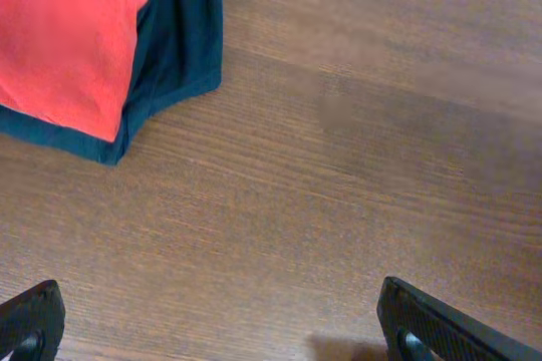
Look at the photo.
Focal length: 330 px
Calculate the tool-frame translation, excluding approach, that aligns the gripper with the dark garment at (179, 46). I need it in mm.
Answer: left 35 millimetres, then up 55 millimetres
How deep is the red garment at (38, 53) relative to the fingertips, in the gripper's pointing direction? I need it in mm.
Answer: 101 millimetres
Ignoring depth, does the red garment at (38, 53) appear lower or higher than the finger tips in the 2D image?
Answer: higher
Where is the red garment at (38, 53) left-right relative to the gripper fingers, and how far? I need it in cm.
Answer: left 9.1 centimetres
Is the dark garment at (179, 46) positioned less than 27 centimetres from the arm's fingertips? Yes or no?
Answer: yes
